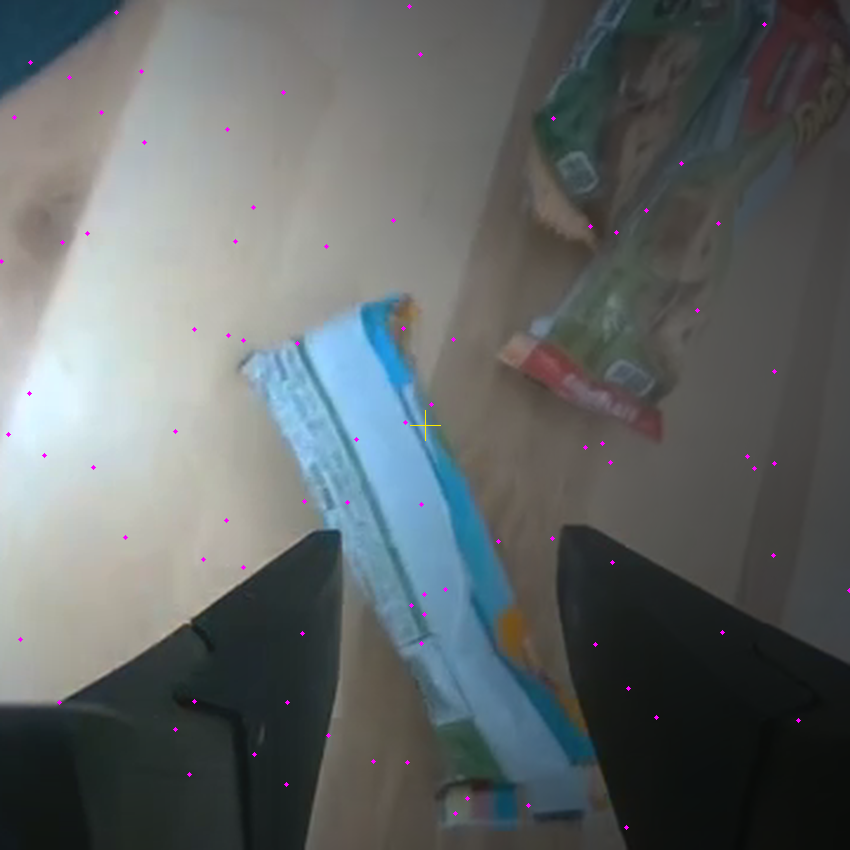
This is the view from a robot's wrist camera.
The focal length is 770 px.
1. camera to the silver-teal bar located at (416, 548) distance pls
approximately 6.2 inches
